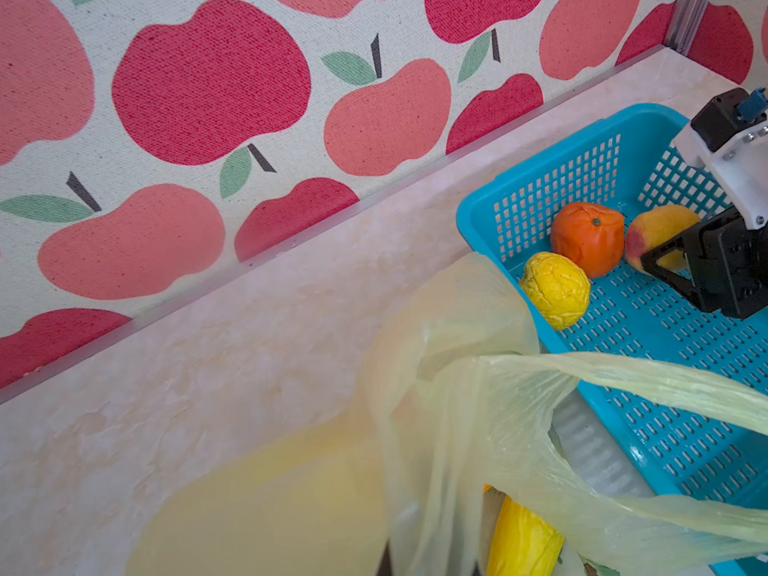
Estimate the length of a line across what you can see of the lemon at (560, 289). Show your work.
Real size: about 6.9 cm
Opposite edges: (533, 256), (581, 316)
Size in pixels = sqrt((581 - 533)^2 + (316 - 256)^2) = 77 px
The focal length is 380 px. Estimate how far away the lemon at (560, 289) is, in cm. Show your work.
Depth = focal length * real size / size in pixels = 380 * 6.9 / 77 = 34.1 cm
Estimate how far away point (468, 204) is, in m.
0.368
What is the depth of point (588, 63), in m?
0.619
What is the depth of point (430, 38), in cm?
46.6
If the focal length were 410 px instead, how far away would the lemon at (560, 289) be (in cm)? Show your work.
Depth = focal length * real size / size in pixels = 410 * 6.9 / 77 = 36.7 cm
